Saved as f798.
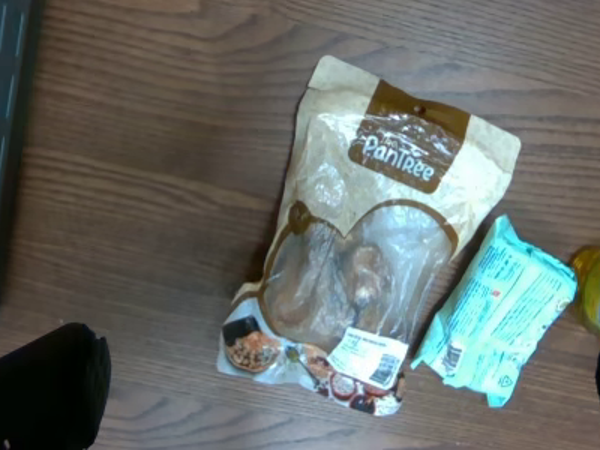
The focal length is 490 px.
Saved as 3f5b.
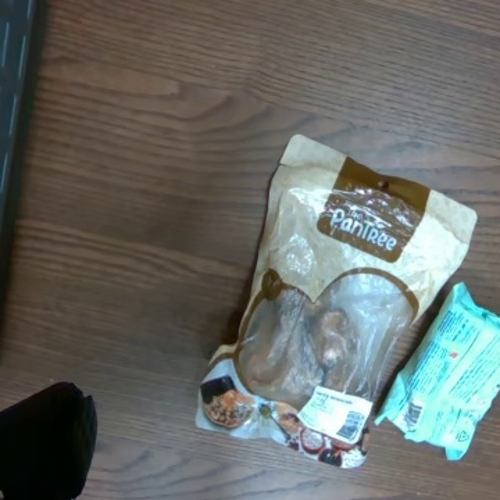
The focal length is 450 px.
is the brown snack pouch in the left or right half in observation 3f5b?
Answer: Right.
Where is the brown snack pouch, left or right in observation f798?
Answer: Right.
